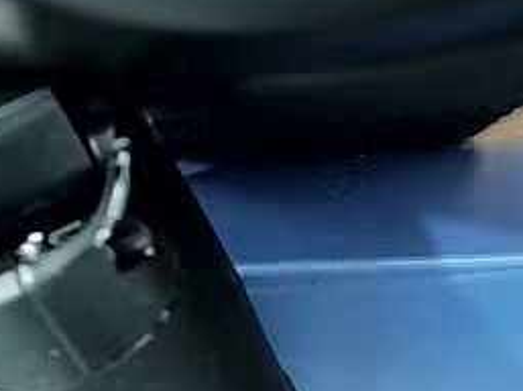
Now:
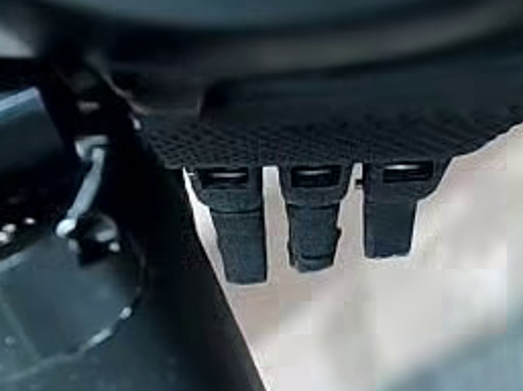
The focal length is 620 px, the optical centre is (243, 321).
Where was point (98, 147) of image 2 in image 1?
on the gripper
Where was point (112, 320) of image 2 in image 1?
moved
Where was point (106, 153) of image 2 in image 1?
on the gripper
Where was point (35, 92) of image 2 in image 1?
on the gripper
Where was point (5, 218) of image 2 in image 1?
on the gripper
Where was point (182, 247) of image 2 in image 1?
on the gripper
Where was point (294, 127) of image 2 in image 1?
on the gripper
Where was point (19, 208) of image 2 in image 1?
on the gripper
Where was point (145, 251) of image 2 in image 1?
on the gripper
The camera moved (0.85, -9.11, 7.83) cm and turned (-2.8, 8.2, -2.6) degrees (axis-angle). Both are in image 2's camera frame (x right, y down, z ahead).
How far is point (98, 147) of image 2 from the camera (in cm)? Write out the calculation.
Same point in image 1: it moves with the camera, so can't triangulate
Depth ≈ 6.0 cm
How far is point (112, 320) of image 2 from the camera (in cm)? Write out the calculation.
Same point in image 1: it moved, so can't triangulate
Depth ≈ 5.9 cm
